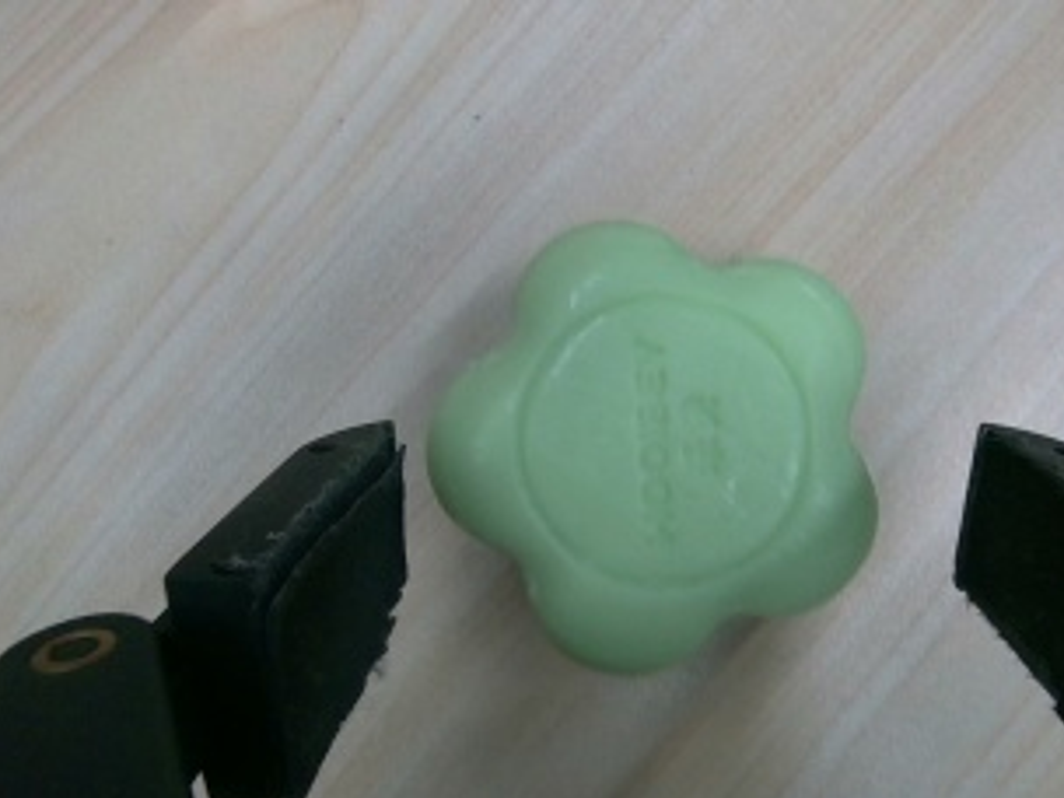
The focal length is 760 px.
Prompt: gripper aperture needed for the green soap @ x=645, y=456? A rough figure will do.
Response: ~6cm.

